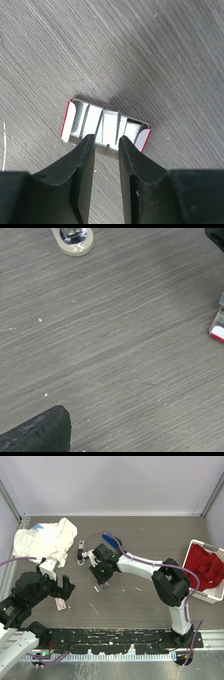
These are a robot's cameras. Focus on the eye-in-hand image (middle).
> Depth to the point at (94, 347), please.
37.0 cm
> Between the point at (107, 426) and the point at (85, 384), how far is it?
4.4 cm
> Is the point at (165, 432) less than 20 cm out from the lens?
No
